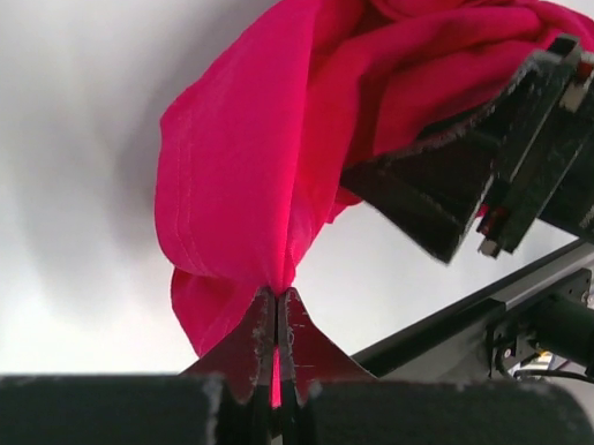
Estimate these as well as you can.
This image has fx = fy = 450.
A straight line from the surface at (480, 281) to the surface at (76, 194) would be 37.9 cm long.
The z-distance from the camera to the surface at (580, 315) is 48.3 cm.
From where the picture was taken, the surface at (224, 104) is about 17.5 cm away.
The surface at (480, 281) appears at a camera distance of 45.5 cm.
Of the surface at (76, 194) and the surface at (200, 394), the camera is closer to the surface at (200, 394).
